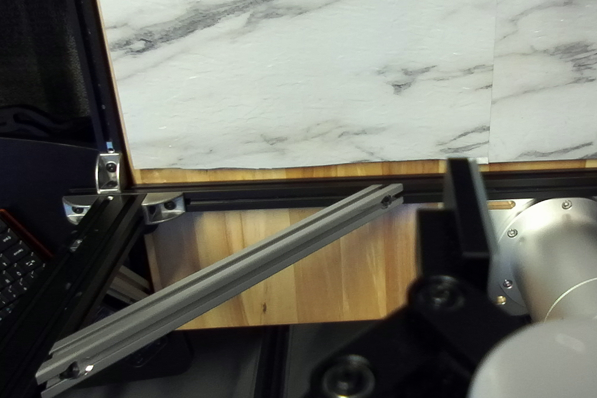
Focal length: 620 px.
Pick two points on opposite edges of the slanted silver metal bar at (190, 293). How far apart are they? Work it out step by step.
Physical span ≈ 28.6 cm
Opposite edges: (36, 379), (386, 185)
Span in the image = √((386 - 36)² + (379 - 185)²) = 400 px
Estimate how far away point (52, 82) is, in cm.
137.1
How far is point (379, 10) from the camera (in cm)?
48.7
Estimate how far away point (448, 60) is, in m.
0.508
